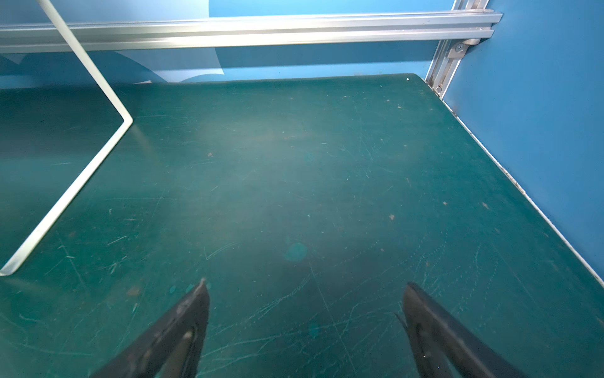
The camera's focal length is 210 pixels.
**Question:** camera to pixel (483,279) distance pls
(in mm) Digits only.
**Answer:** 175

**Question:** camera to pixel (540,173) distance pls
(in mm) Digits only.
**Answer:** 249

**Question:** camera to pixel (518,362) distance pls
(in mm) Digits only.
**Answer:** 141

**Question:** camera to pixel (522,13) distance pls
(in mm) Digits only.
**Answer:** 273

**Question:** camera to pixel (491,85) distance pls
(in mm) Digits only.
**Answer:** 311

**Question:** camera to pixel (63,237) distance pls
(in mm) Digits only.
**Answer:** 195

